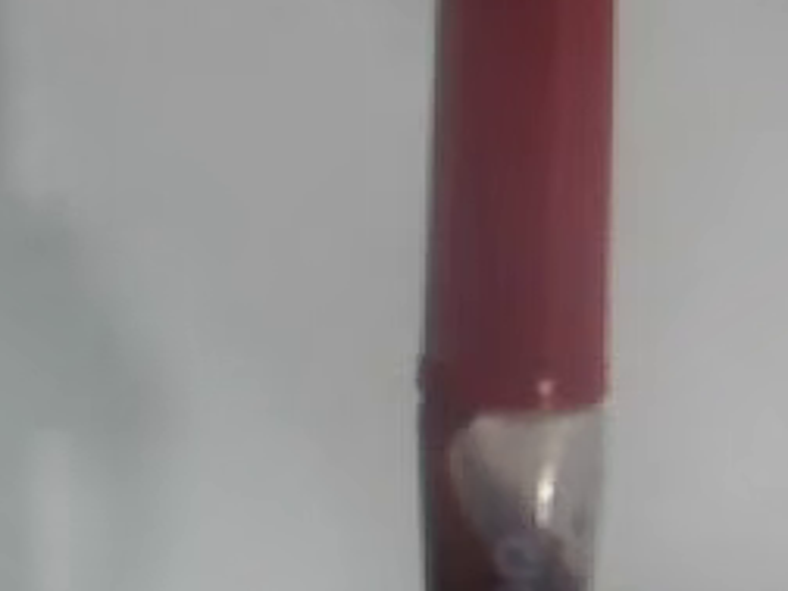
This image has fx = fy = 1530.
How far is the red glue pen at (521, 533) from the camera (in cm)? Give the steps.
Real size ≈ 1.2 cm
Edges: (426, 531), (591, 535)
Apparent size = √((591 − 426)² + (535 − 531)²) = 165 px
Depth = focal length × real size ÷ apparent size = 1530 × 1.2 ÷ 165 = 11.1 cm
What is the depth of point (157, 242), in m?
0.203
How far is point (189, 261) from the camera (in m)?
0.204
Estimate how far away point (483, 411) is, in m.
0.105
